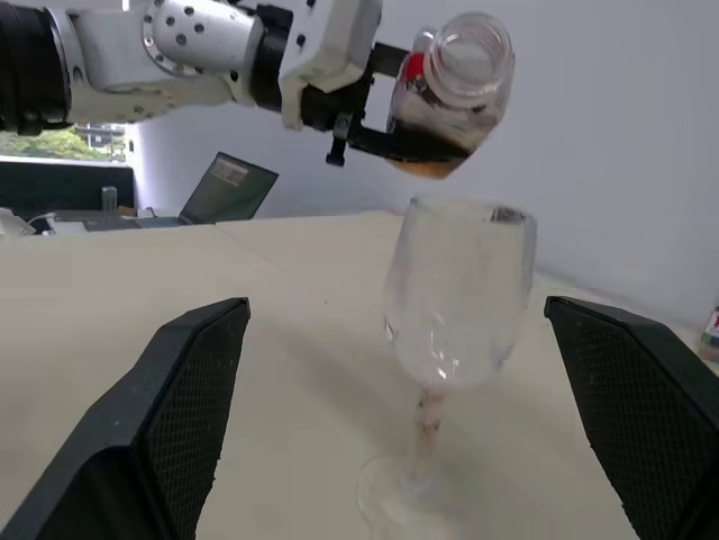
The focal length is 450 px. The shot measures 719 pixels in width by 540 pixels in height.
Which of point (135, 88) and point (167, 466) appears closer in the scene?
point (167, 466)

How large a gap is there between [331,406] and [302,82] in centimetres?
21.1

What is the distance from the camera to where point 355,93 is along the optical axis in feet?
0.810

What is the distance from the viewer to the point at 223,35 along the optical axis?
239mm

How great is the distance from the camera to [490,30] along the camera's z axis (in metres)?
0.199

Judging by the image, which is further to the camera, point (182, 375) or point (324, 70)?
point (324, 70)

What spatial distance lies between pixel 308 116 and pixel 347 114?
23 millimetres

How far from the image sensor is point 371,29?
0.202 meters

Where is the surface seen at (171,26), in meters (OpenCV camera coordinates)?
(-0.099, -0.132, 0.237)

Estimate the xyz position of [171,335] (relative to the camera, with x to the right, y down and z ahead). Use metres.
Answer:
(-0.031, 0.011, 0.076)

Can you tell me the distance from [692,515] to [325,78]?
20.4 cm

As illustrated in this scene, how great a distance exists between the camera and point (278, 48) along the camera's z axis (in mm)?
246

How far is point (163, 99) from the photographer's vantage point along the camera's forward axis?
0.263m

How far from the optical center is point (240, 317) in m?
0.097

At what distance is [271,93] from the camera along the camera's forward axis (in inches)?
10.03

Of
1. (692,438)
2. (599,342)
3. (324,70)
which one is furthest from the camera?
(324,70)

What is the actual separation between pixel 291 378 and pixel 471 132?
21.6 cm
